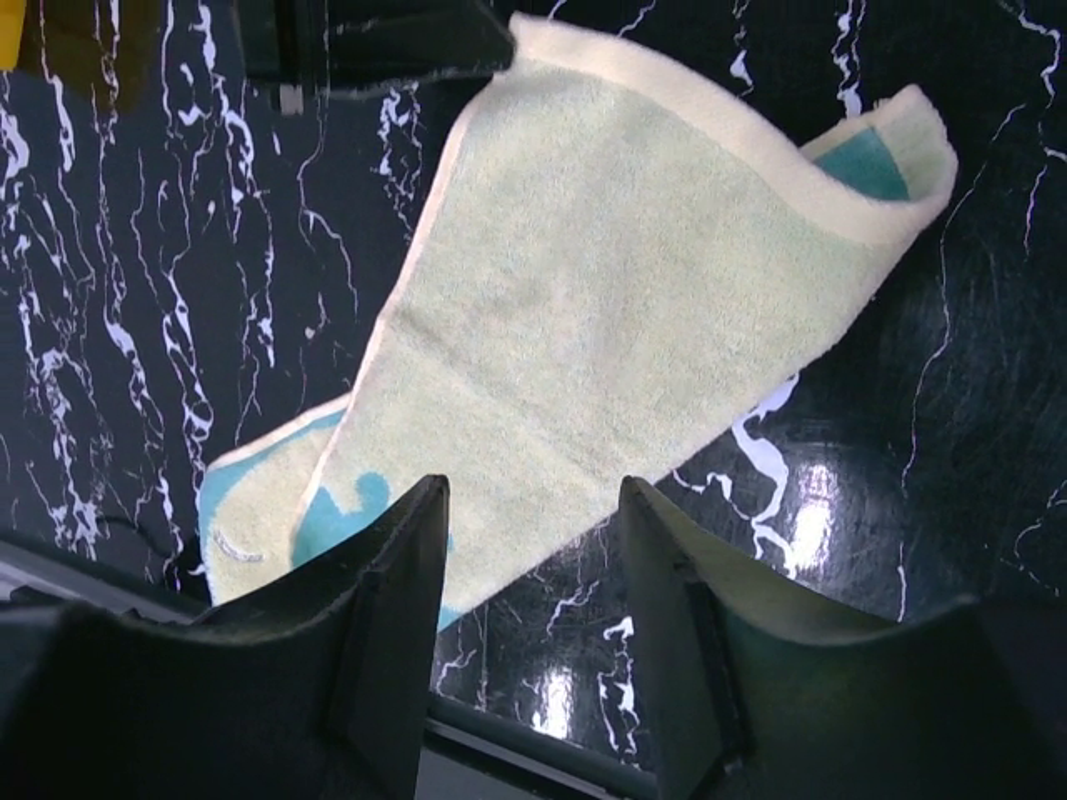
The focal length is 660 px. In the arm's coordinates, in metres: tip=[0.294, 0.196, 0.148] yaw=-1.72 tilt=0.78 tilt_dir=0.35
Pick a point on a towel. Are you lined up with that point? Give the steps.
Towel: pixel (631, 259)
Going straight down, the gripper lands at: (672, 397)
Gap right in the picture ≈ -0.017 m
Gap up in the picture ≈ 0.054 m
Picture right, in the arm's axes = (cos(yaw), sin(yaw)) = (cos(-1.72), sin(-1.72)) = (-0.149, -0.989)
Picture up, in the arm's axes = (-sin(yaw), cos(yaw)) = (0.989, -0.149)
Move = gap right × picture right + gap up × picture up = -0.017 × (-0.149, -0.989) + 0.054 × (0.989, -0.149) = (0.056, 0.009) m
New position = tip + move = (0.294, 0.196) + (0.056, 0.009) = (0.350, 0.205) m
Distance to move = √(0.056² + 0.009²) = 0.057 m
Lined up (within 0.02 m)? 0.057 ≥ 0.02, so no
